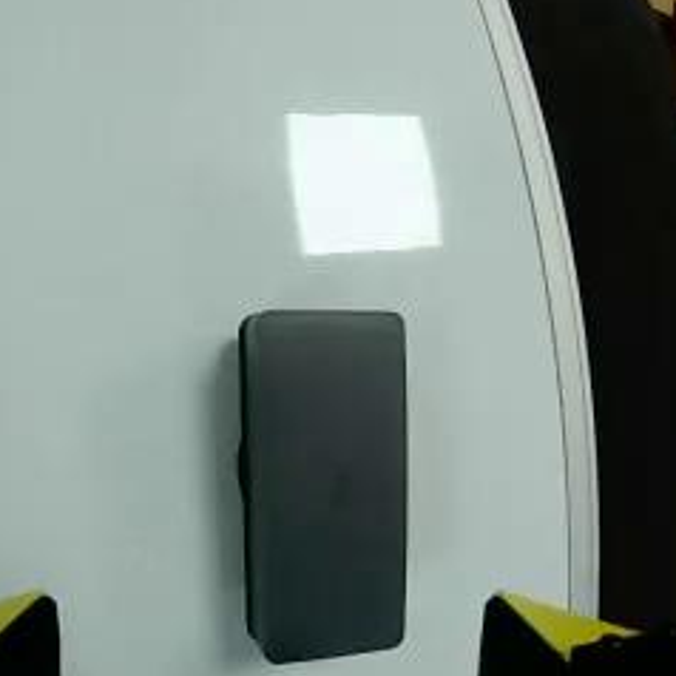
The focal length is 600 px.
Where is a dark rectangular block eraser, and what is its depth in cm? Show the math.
Pixel: (319, 373)
Endpoints: (322, 313), (322, 657)
Size in pixels = 657 - 313 = 344 px
Physical size ≈ 10.7 cm
Depth = focal length × physical size / size in pixels = 600 × 10.7 / 344 = 18.7 cm
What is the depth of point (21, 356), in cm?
20.1
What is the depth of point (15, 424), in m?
0.200
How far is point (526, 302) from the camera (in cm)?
22.6
